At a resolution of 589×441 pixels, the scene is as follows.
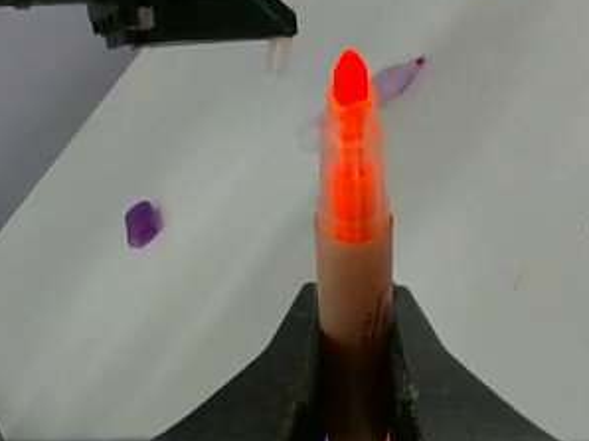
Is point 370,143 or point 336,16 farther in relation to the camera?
point 336,16

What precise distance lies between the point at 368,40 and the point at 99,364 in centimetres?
30.7

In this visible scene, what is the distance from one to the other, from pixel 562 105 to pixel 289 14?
161 mm

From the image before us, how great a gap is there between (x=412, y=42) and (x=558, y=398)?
0.280 metres

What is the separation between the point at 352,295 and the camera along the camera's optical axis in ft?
0.367

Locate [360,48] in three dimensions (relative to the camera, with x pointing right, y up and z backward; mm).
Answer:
(49, 127, -566)

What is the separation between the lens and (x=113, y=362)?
0.568 metres

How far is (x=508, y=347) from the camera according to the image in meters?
0.374

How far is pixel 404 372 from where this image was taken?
0.330 ft

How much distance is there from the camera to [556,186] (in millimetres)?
400

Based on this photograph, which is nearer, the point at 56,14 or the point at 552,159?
the point at 552,159

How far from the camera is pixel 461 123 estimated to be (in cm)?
46.6

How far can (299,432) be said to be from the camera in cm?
8.5

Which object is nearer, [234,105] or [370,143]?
[370,143]

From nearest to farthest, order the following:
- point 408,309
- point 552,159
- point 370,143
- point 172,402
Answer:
point 370,143 → point 408,309 → point 552,159 → point 172,402

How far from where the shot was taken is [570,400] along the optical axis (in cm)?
34.2

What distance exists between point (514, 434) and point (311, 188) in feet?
1.461

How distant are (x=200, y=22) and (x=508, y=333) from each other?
220 millimetres

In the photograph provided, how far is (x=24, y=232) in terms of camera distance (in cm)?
75.1

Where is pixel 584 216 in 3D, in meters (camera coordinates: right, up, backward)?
(0.147, 0.002, -0.381)

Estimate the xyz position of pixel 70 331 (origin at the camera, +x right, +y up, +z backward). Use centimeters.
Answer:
(-17.3, -8.6, -62.3)

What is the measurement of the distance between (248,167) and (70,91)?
1.082ft

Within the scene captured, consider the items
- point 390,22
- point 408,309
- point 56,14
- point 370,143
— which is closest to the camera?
point 370,143
